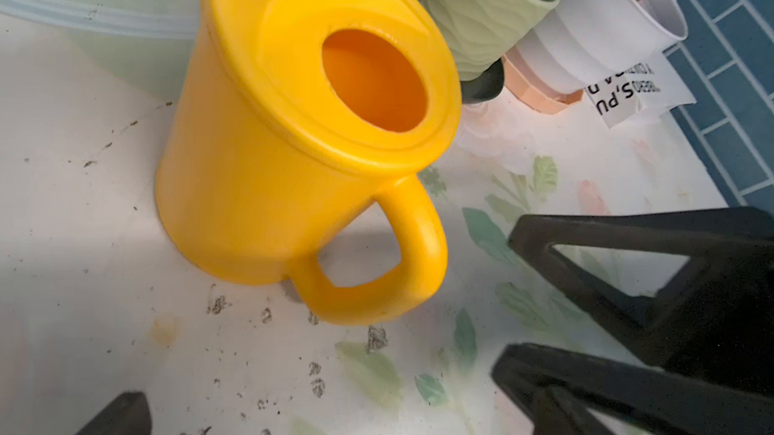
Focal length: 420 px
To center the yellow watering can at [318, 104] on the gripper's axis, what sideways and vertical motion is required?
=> 0.6 centimeters to the left and 4.7 centimeters up
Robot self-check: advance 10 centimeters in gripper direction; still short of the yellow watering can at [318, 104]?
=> no
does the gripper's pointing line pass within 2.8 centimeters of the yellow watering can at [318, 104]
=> no
